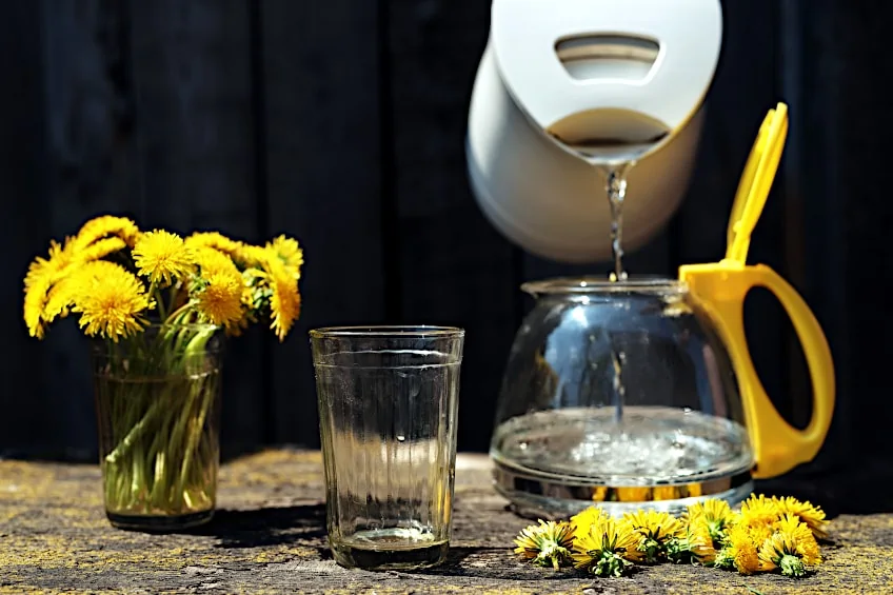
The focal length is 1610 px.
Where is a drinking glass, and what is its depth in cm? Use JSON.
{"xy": [388, 440], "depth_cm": 72.5}
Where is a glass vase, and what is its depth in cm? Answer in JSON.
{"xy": [159, 425], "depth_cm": 80.0}
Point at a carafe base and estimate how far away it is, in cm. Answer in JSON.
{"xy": [609, 497], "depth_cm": 79.4}
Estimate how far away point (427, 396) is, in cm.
72.8
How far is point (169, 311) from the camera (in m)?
0.815
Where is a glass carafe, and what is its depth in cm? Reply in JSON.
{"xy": [646, 396], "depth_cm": 82.9}
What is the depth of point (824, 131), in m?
1.023
